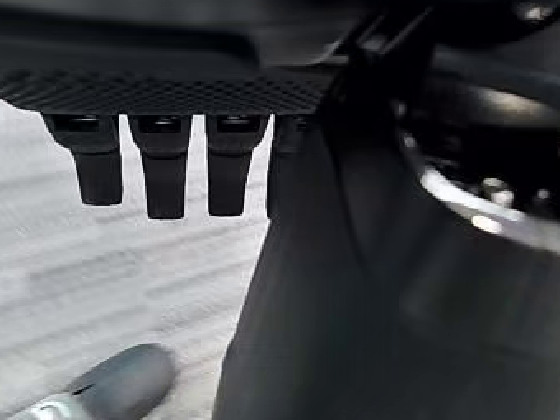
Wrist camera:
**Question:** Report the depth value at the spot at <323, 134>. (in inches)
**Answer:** Approximately 2.6 in.

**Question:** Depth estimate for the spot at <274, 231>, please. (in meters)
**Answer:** Around 0.081 m.

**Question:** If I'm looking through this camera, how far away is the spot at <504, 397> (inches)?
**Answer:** Its depth is about 2.2 in.

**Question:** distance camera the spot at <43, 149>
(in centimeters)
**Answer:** 57.8 cm.

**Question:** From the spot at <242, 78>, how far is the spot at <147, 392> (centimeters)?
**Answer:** 53.2 cm

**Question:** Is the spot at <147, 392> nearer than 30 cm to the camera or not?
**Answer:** no

